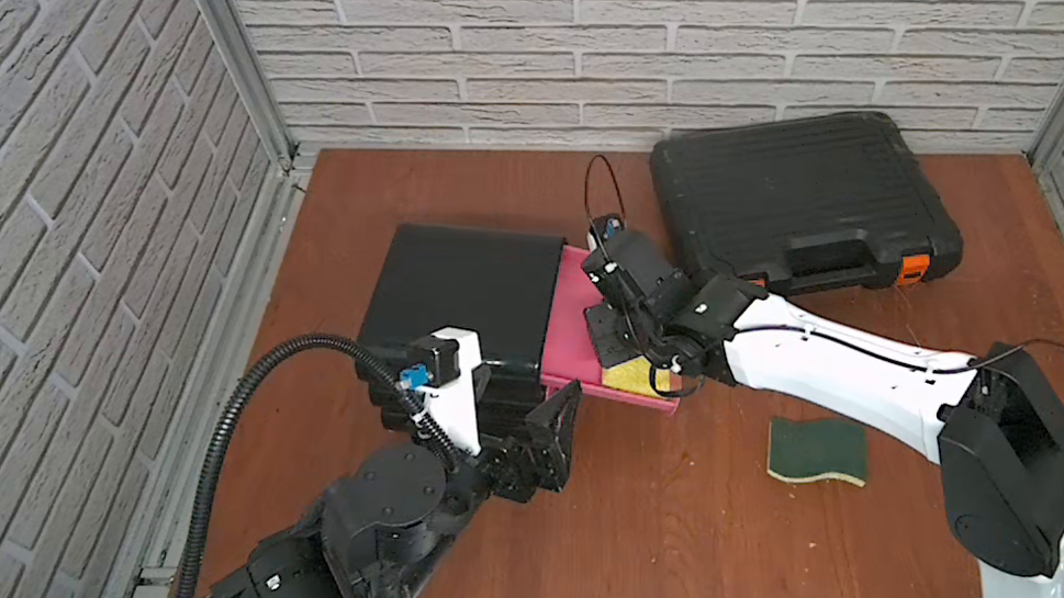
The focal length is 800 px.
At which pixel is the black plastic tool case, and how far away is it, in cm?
(822, 201), 107.6 cm
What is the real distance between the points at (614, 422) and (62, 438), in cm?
57.0
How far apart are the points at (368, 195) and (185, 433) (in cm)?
39.8
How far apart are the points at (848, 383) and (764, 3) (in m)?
0.677
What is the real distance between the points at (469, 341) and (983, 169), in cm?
93.2
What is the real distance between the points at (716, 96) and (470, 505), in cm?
78.2
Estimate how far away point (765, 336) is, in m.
0.603
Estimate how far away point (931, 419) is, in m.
0.508
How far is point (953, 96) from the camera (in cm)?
120.6
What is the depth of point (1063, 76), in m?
1.169
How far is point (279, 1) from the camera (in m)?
1.079
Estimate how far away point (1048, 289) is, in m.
1.078
